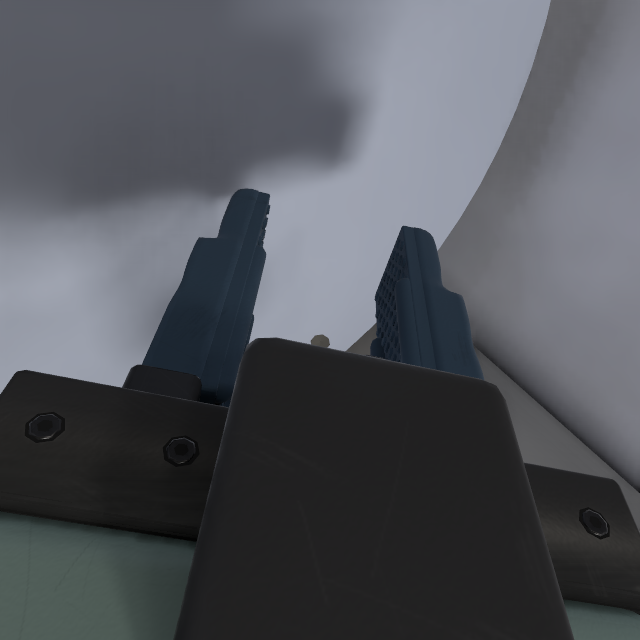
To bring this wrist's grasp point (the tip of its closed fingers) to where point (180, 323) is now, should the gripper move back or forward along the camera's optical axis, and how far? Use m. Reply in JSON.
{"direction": "back", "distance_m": 0.059}

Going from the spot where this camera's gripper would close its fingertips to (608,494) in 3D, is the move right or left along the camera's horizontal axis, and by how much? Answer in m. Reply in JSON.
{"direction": "right", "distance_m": 0.043}

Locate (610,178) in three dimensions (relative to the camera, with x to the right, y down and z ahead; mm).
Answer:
(156, -76, 269)

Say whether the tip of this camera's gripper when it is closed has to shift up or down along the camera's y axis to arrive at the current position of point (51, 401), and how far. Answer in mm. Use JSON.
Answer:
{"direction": "down", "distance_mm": 34}

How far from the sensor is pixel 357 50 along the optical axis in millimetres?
175

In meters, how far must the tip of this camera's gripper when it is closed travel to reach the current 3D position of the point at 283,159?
0.050

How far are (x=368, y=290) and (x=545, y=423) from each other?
0.173m

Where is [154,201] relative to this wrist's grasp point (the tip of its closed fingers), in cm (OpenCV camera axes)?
(-5.7, -1.6, 0.9)

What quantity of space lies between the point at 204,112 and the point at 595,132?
0.216m

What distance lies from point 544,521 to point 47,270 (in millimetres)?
153

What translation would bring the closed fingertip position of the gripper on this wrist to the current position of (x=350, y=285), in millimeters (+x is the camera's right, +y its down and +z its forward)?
(15, 4, 117)

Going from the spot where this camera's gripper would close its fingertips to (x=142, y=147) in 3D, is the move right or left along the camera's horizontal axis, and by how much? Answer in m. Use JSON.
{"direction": "left", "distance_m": 0.055}

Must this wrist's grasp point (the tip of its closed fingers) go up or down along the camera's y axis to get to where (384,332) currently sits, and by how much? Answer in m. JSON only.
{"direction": "down", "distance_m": 0.026}

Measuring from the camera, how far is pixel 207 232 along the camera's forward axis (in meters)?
0.188

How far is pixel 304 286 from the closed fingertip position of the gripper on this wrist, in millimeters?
92

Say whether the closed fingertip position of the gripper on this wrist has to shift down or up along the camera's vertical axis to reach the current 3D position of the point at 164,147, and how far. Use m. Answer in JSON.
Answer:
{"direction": "up", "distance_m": 0.031}

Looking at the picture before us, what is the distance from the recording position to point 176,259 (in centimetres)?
18.7

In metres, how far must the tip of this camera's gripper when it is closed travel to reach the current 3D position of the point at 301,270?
0.082

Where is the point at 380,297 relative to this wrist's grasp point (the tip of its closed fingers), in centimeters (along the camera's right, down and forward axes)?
(1.7, 1.6, 0.0)

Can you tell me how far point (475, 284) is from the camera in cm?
37.7
